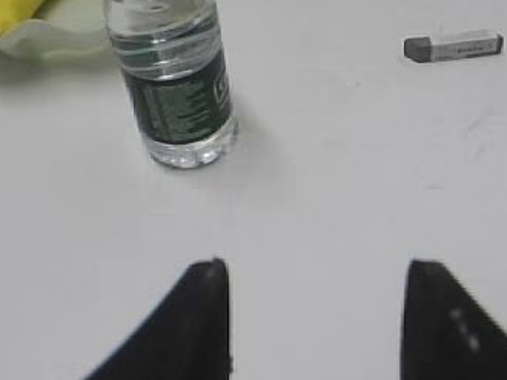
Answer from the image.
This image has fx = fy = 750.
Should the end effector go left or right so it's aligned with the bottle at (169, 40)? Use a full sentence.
From the hand's current position, the bottle at (169, 40) is to the left.
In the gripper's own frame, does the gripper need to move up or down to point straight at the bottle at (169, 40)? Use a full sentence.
In the gripper's frame, pointing straight at the bottle at (169, 40) requires the gripper to move down.
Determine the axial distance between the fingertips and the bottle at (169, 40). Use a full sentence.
Moving straight along its axis, the tool tip reaches the level of the bottle at (169, 40) after 26.8 cm.
